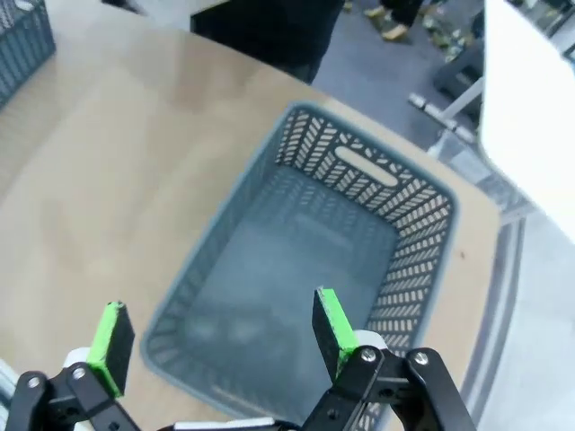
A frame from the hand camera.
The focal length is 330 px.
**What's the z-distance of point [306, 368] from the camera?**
36.7 centimetres

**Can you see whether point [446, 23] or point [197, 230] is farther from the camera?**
point [446, 23]

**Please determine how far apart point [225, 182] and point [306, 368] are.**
25.6 centimetres

